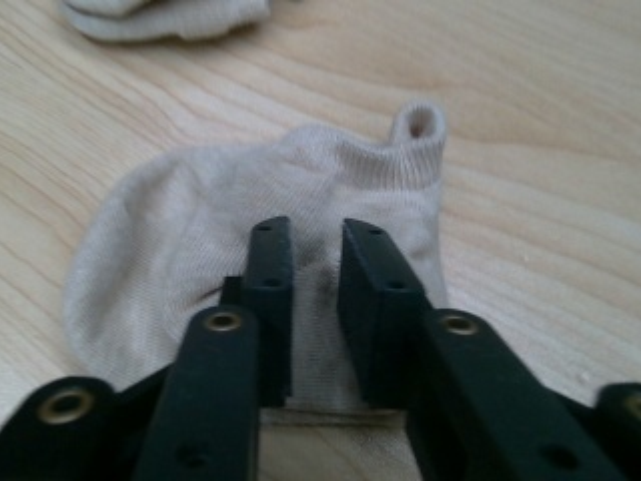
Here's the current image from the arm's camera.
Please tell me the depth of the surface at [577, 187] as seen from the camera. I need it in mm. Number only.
146
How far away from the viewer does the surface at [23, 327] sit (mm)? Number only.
102
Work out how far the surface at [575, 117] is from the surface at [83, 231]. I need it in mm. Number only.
166
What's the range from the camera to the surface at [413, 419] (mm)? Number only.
74
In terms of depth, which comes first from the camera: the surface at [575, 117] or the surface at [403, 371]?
surface at [403, 371]
